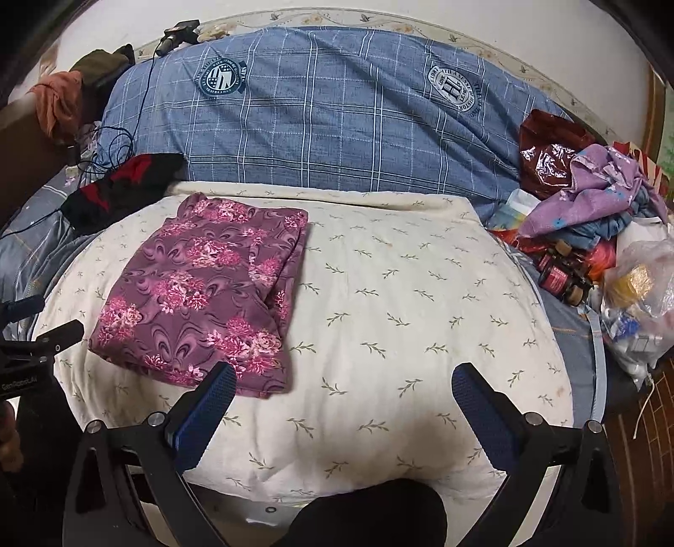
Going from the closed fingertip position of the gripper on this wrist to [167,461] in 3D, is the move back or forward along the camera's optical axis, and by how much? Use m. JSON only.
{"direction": "back", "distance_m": 0.085}

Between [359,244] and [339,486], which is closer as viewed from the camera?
[339,486]

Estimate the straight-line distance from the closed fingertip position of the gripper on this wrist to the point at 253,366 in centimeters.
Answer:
11.0

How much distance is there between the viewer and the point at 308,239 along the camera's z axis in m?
0.375

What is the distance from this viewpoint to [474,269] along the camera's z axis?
14.21 inches

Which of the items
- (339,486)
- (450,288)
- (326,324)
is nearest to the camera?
(339,486)

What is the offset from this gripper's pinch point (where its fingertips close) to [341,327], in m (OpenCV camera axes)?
(-0.001, 0.006, 0.139)

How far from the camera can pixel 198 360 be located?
0.631 feet

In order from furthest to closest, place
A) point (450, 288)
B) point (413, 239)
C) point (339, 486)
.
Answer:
1. point (413, 239)
2. point (450, 288)
3. point (339, 486)

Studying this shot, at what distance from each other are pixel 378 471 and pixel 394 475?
0.016m

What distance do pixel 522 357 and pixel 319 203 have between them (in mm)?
447

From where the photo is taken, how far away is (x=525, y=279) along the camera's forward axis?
35.9 centimetres

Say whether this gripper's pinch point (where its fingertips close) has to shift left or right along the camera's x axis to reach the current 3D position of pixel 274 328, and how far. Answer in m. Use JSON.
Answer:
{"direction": "left", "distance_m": 0.062}

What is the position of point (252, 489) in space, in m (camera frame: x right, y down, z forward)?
(-0.083, 0.189, 0.175)

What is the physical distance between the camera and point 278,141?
0.499 meters

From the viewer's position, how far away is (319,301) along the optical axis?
29.0 centimetres

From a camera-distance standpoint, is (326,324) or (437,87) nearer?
(326,324)

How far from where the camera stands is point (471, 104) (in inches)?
17.08

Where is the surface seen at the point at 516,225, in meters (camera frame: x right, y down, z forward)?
(0.400, -0.139, 0.481)

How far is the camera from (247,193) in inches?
20.59

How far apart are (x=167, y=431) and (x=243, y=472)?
174 millimetres

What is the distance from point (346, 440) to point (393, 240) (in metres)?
0.300

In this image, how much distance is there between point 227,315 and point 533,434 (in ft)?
0.744

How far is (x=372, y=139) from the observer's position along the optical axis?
49.3 cm

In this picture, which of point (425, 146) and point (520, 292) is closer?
point (520, 292)

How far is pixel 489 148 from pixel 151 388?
744 millimetres

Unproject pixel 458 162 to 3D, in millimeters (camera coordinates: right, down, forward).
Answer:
(270, -287, 507)
